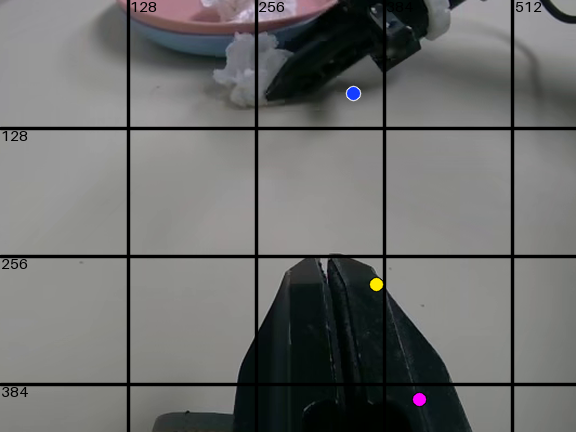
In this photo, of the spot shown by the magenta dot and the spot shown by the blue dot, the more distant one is the spot shown by the blue dot.
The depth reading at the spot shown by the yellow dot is 0.077 m.
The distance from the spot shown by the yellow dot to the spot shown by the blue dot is 0.222 m.
